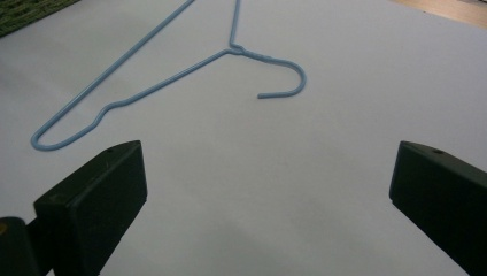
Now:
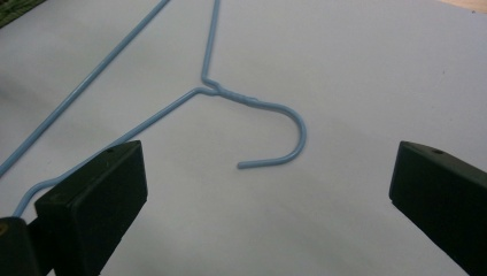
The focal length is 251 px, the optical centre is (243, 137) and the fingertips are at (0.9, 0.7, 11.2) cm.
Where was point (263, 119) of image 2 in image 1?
[275, 69]
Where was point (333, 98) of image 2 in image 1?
[325, 59]
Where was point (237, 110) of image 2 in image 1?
[256, 64]
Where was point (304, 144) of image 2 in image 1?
[305, 84]
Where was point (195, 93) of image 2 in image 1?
[225, 53]
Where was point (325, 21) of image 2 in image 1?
[320, 14]
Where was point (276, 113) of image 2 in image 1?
[284, 67]
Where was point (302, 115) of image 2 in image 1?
[303, 68]
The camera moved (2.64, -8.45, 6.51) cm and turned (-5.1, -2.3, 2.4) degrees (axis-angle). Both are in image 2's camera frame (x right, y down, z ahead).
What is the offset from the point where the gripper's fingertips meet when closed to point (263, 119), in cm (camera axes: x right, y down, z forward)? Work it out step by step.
Same point in image 1: (275, 69)
Lens distortion: small
Corrected for the turn = (275, 69) rotated by (5.1, 2.3, -2.4) degrees = (283, 42)
Disparity in y = 42 - 119 = -77 px
Pixels from centre = 42 - 137 = -95 px
Depth = (focal length * move down - pixels from centre * move ahead) / disparity = (251 * (-8.45) - (-95) * 6.51) / (-77) = (-2120.95 - (-618.45)) / (-77) = -1502.5 / (-77) = 19.5 cm
Right of the camera = (x - centre x) * depth / focal length = (263 - 243) * 19.5 / 251 = 1.6 cm
Down from the camera = (y - centre y) * depth / focal length = (119 - 137) * 19.5 / 251 = -1.4 cm
From the fingertips = (right, down, depth) - fingertips = (1.6, -1.4, 19.5) - (0.9, 0.7, 11.2) = (0.7, -2.1, 8.3) cm
Between the fingers? no
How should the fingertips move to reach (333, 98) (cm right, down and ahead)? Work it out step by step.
Same point in image 1: (325, 59)
Lens distortion: small
Corrected for the turn = (325, 59) rotated by (5.1, 2.3, -2.4) degrees = (335, 29)
Disparity in y = 29 - 98 = -69 px
Pixels from centre = 29 - 137 = -108 px
Depth = (focal length * move down - pixels from centre * move ahead) / disparity = (251 * (-8.45) - (-108) * 6.51) / (-69) = (-2120.95 - (-703.08)) / (-69) = -1417.87 / (-69) = 20.5 cm
Right of the camera: about 7.5 cm
Down from the camera: about -3.3 cm
From the fingertips = (right, down, depth) - fingertips = (7.5, -3.3, 20.5) - (0.9, 0.7, 11.2) = (6.6, -4.0, 9.3) cm
Between the fingers? no
